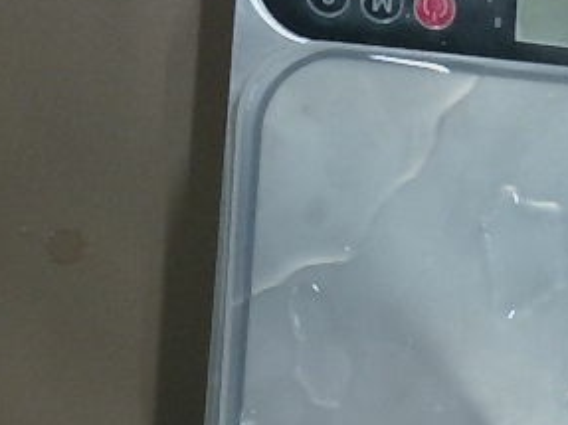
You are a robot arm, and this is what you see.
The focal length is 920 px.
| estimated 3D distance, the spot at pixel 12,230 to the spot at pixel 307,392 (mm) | 91 |
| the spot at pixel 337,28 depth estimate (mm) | 240 |
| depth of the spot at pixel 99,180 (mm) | 252 |
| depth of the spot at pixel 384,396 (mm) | 225 |
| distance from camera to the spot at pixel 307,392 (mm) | 223 |
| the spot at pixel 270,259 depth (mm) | 222 |
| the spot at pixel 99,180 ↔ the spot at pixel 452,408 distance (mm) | 111 |
